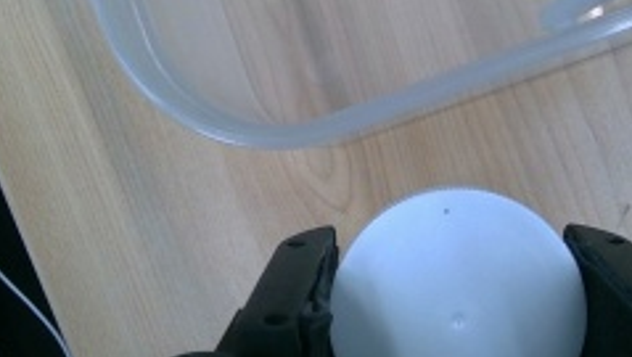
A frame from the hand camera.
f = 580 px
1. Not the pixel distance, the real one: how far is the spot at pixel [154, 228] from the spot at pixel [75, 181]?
34 millimetres
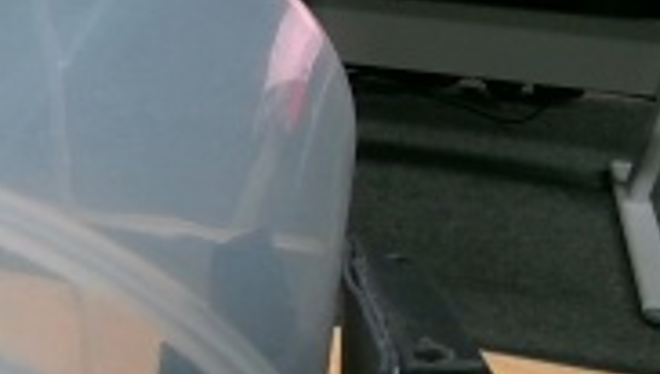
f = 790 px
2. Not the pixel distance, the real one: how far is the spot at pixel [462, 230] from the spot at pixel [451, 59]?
349 millimetres
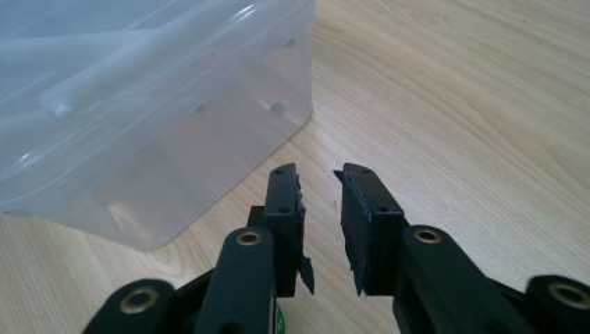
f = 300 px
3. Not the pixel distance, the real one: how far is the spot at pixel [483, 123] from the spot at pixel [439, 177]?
60 millimetres
